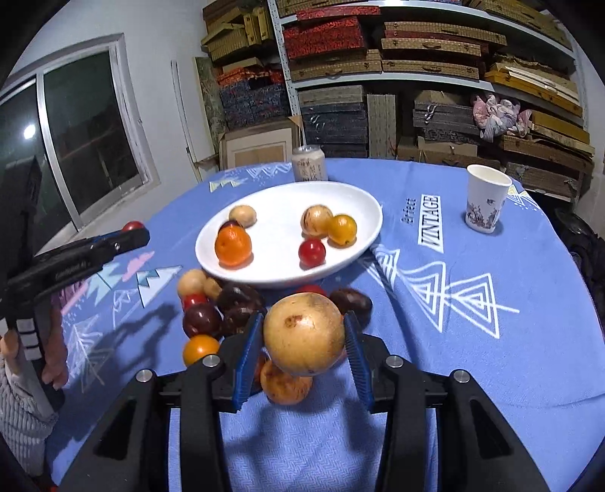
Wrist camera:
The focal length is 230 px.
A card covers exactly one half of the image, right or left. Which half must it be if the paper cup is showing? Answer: left
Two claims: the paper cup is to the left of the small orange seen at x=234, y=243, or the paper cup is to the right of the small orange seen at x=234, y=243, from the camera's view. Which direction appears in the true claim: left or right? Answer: right
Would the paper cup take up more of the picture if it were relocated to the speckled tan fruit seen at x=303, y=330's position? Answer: yes
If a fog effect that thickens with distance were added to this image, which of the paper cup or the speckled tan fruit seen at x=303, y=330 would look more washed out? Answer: the paper cup
